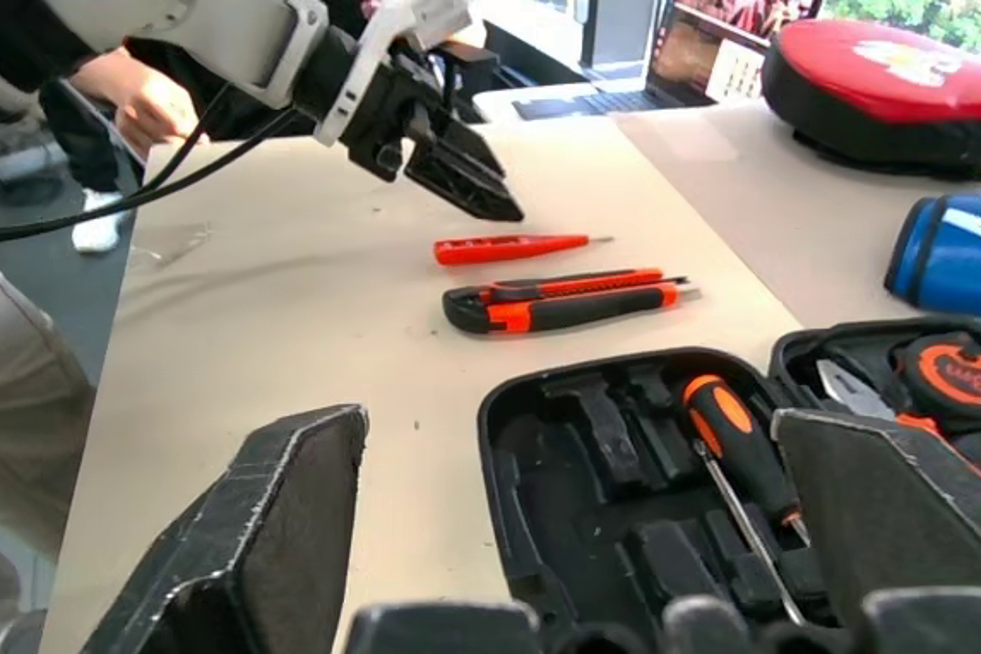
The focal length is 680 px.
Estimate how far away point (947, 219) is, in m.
0.37
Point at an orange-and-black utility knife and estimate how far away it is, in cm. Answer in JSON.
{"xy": [514, 307], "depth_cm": 37.0}
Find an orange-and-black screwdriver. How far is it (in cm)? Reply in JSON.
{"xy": [735, 437], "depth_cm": 29.2}
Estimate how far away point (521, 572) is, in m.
0.24
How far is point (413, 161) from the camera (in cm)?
37.6
